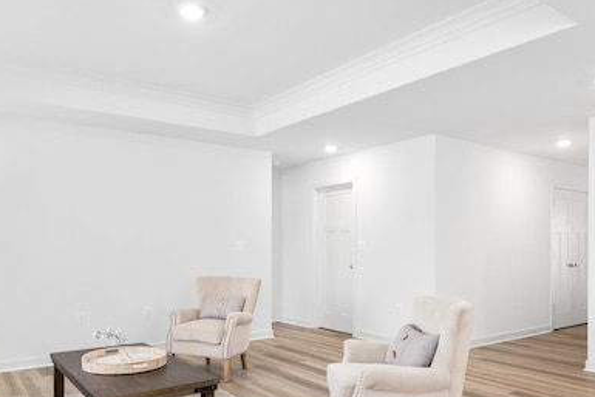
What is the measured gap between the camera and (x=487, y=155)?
610 cm

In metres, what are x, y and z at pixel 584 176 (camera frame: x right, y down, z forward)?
(4.19, -0.29, 7.48)

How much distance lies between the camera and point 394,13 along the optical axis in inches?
131

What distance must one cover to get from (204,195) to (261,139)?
932 millimetres

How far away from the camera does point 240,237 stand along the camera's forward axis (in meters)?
6.05

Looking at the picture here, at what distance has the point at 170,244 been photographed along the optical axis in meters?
5.48

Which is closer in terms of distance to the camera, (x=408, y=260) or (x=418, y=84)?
(x=418, y=84)

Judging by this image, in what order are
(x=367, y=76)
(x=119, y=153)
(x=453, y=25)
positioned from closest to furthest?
(x=453, y=25), (x=367, y=76), (x=119, y=153)

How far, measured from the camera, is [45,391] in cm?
373

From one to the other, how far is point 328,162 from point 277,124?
1.78m

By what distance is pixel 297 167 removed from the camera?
7.41m

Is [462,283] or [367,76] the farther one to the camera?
[462,283]

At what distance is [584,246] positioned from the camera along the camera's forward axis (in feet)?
24.4

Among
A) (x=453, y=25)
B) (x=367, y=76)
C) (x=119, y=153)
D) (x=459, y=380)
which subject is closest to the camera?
(x=459, y=380)

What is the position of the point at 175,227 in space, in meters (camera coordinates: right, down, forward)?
(-1.39, 0.34, 5.53)

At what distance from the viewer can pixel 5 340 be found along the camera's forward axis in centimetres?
437

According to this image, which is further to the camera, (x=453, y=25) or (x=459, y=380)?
(x=453, y=25)

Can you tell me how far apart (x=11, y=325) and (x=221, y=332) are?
6.62ft

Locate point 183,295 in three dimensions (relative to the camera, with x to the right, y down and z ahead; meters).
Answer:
(-1.31, 1.11, 5.49)

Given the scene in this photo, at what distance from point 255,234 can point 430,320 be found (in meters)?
3.68

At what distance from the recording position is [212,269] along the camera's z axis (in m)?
5.78

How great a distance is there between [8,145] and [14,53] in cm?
110

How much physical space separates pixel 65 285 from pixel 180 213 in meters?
1.44
